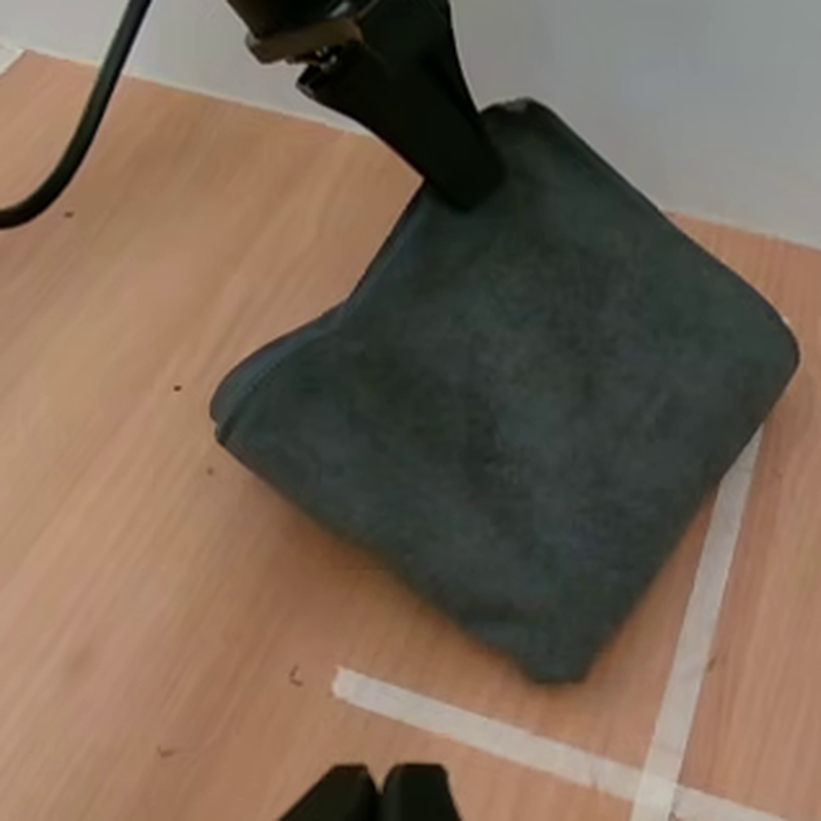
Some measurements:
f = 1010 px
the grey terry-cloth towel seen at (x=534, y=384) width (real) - 5.9 inches.
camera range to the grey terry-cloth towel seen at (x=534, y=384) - 14.6 inches.
